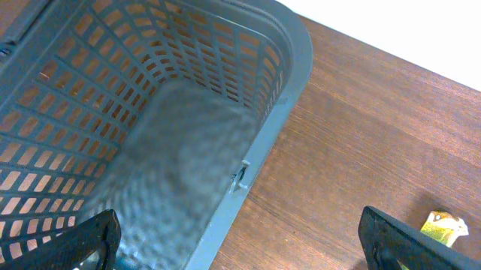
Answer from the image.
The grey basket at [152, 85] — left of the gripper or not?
yes

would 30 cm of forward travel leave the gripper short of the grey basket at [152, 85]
yes

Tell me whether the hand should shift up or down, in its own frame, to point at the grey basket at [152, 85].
down

